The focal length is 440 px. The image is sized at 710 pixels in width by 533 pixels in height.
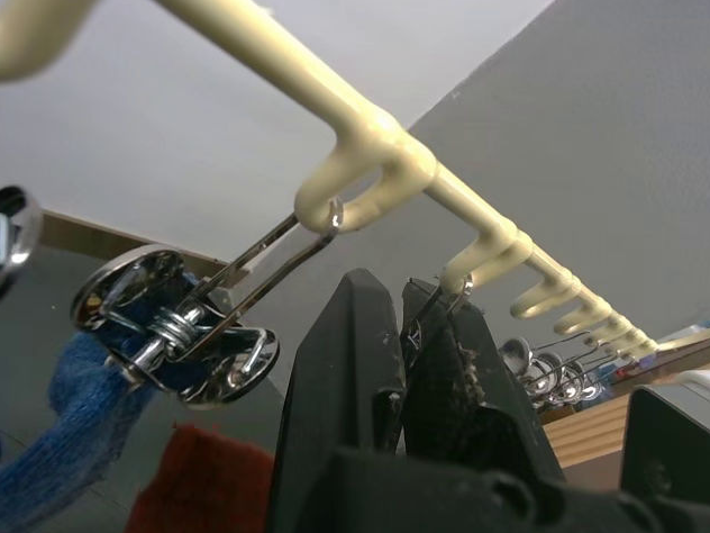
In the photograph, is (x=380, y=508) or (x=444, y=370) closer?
(x=380, y=508)

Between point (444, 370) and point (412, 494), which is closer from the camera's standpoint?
point (412, 494)

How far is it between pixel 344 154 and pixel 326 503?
5.0 centimetres

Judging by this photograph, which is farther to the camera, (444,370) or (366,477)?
(444,370)

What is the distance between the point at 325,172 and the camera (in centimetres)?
7.5

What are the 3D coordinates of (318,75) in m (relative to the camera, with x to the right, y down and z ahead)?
(-0.005, -0.028, 0.065)

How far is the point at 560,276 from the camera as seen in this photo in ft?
0.384

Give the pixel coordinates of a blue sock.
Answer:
[64,413]

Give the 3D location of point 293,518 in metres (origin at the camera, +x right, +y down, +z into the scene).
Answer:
(-0.009, 0.036, 0.063)

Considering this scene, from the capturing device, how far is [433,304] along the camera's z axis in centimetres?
8.5

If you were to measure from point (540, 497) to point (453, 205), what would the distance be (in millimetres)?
49

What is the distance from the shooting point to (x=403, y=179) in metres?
0.075

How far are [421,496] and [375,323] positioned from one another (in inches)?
1.23

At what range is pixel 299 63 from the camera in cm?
6.3

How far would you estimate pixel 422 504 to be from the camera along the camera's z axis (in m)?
0.044

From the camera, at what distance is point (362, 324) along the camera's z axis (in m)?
0.071

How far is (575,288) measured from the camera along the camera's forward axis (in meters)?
0.128
